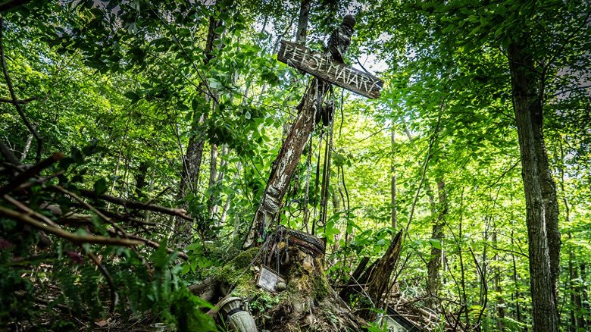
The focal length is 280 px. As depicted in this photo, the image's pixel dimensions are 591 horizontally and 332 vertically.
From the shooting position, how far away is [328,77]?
339cm

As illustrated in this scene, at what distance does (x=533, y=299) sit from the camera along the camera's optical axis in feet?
14.0

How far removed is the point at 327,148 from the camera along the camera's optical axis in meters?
3.46

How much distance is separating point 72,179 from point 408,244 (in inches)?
120

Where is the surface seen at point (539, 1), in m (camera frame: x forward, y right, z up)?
(3.16, 2.79, 1.88)

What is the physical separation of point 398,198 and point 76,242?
285 inches

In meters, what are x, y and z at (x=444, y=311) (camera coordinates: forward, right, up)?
(2.52, 1.36, -1.32)

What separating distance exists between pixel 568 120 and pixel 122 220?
27.2ft

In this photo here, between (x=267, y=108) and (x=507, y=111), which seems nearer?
(x=267, y=108)

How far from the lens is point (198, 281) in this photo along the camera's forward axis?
334 cm

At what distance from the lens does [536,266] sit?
427 centimetres

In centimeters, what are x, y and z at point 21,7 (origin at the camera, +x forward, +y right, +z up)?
(196, -194, 112)

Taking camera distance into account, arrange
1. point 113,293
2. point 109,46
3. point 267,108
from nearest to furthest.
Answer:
1. point 113,293
2. point 109,46
3. point 267,108

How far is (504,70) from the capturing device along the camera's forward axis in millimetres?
5602

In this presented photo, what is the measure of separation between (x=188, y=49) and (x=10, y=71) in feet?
32.9

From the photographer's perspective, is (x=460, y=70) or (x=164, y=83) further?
(x=460, y=70)

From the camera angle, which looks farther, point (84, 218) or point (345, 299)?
point (345, 299)

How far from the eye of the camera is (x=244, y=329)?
5.95 ft

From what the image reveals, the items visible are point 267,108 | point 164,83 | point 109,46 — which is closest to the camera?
point 109,46

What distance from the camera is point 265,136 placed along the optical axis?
3680 millimetres

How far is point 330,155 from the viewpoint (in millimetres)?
3498

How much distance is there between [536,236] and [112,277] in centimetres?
564

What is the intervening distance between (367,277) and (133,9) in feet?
11.6
